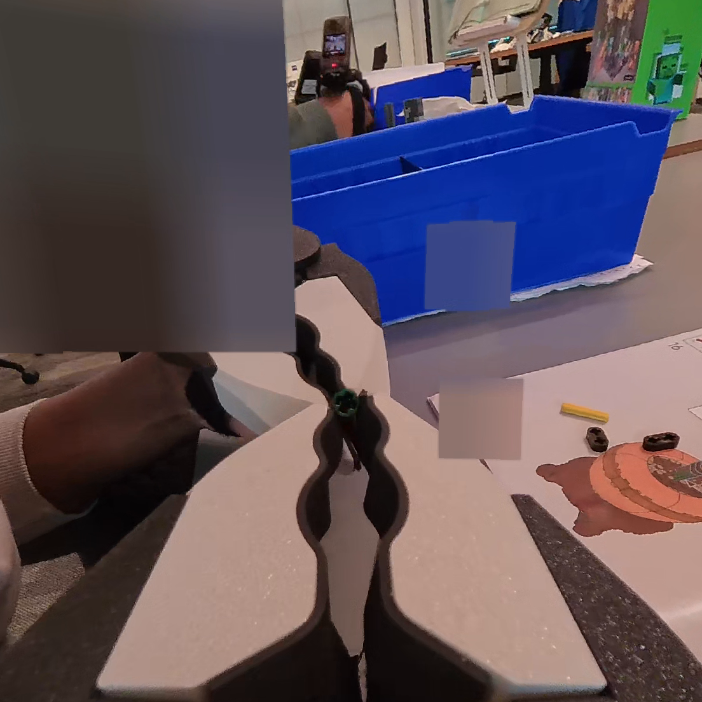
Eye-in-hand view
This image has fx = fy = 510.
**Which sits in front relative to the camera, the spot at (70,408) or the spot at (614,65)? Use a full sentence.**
Between the spot at (70,408) and the spot at (614,65), the one closer to the camera is the spot at (70,408).

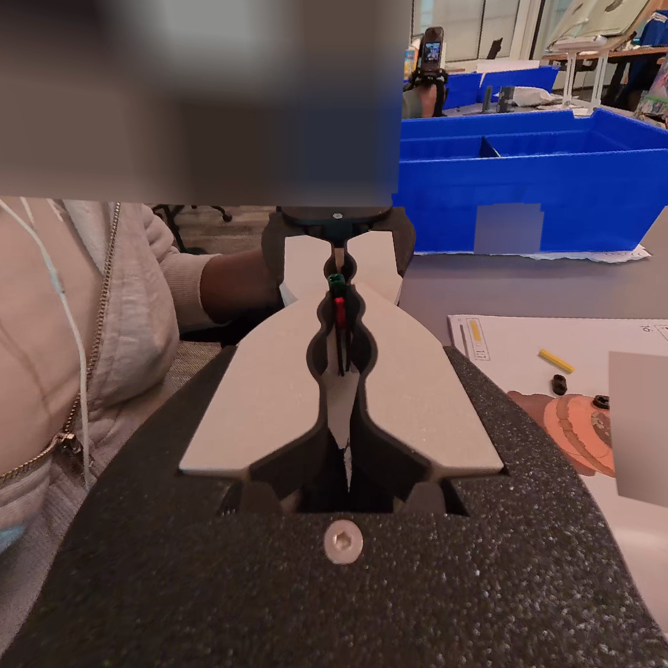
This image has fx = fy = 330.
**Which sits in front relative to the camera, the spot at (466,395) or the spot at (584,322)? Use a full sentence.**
Between the spot at (466,395) and the spot at (584,322), the one closer to the camera is the spot at (466,395).

